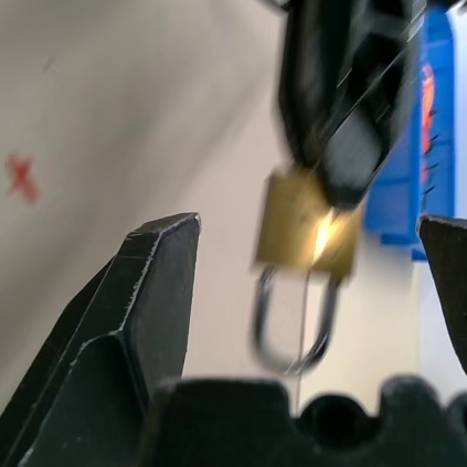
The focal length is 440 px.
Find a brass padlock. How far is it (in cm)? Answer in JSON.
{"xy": [307, 235], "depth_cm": 10.1}
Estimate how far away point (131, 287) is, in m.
0.066
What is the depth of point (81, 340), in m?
0.058
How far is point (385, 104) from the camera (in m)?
0.094
